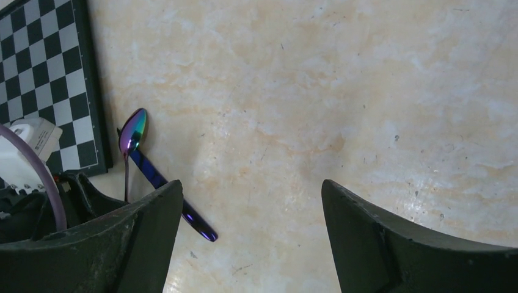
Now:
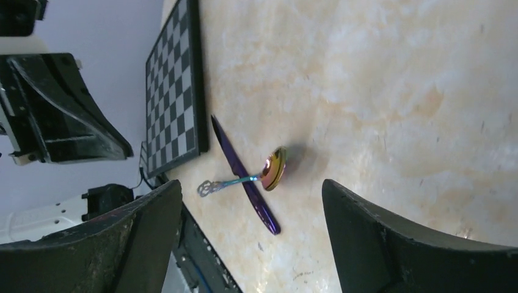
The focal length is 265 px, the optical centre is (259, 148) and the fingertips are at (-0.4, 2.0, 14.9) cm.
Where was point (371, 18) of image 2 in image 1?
[299, 80]
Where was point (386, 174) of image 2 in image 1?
[310, 187]
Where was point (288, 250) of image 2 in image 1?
[226, 252]
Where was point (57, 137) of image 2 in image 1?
out of view
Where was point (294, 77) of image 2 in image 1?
[230, 108]
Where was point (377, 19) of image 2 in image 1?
[304, 82]
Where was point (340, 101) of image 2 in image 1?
[275, 134]
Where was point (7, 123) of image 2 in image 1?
out of view
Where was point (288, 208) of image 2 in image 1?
[225, 217]
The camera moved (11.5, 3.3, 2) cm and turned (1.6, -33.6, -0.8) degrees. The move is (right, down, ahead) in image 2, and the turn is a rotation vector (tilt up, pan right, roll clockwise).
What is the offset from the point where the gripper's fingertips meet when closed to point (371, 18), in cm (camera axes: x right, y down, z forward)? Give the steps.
Match in image 1: (299, 80)
Lens distortion: small
Corrected for the turn = (299, 80) rotated by (-1.6, 33.6, 0.8) degrees = (499, 69)
Disparity in x = 499 - 371 = 128 px
Pixels from centre = 499 - 259 = 240 px
Depth = (focal length × move right - pixels from centre × move ahead) / disparity = (265 × 11.5 - 240 × 2) / 128 = (3047.5 - 480) / 128 = 2567.5 / 128 = 20.1 cm
Right of the camera ≈ 8.6 cm
Down from the camera ≈ -10.0 cm
Offset = (right, down, depth) - fingertips = (8.6, -10.0, 20.1) - (-0.4, 2.0, 14.9) = (9.0, -12.0, 5.2) cm
Between the fingers? no
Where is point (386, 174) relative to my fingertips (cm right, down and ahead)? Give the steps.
Match in image 1: (310, 187)
Lens distortion: small
Corrected for the turn = (310, 187) rotated by (-1.6, 33.6, 0.8) degrees = (519, 213)
Disparity in x = 519 - 386 = 133 px
Pixels from centre = 519 - 259 = 260 px
Depth = (focal length × move right - pixels from centre × move ahead) / disparity = (265 × 11.5 - 260 × 2) / 133 = (3047.5 - 520) / 133 = 2527.5 / 133 = 19.0 cm
Right of the camera = (x - centre x) × depth / focal length = (386 - 259) × 19.0 / 265 = 9.1 cm
Down from the camera = (y - centre y) × depth / focal length = (174 - 148) × 19.0 / 265 = 1.9 cm
Offset = (right, down, depth) - fingertips = (9.1, 1.9, 19.0) - (-0.4, 2.0, 14.9) = (9.5, -0.1, 4.1) cm
Between the fingers? no
